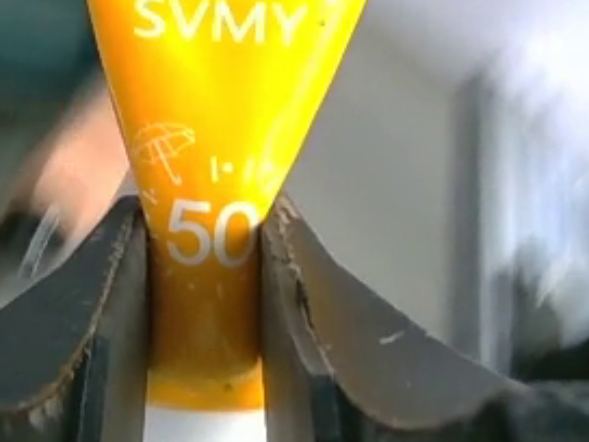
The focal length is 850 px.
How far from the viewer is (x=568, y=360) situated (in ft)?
1.92

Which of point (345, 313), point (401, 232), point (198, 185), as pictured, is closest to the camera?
point (345, 313)

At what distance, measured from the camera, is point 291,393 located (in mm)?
94

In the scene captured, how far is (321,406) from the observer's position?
72mm

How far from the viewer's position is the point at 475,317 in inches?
25.28

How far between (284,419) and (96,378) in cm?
2.7

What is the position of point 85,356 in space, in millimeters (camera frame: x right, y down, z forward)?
(-20, 13, 82)

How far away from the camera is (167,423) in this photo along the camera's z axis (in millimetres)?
133

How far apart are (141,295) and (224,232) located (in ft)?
0.06

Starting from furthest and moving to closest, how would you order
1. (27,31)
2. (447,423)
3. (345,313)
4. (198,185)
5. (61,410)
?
(27,31) > (198,185) > (345,313) > (61,410) > (447,423)

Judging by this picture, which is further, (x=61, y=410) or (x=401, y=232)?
(x=401, y=232)

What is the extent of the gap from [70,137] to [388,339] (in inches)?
9.19

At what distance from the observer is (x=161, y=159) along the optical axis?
11.6 cm

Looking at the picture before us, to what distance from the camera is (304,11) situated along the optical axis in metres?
0.10

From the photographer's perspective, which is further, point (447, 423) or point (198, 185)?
point (198, 185)

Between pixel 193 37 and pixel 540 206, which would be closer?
pixel 193 37

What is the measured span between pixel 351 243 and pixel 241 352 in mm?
451

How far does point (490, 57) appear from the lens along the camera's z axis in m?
0.80

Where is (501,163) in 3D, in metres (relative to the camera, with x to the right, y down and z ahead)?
(0.179, -0.052, 0.762)

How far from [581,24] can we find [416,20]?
0.14 metres

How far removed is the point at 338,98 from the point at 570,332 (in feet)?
0.89

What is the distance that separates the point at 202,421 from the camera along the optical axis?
0.13 metres

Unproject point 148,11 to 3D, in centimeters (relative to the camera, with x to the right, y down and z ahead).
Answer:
(-1.8, -2.6, 10.3)
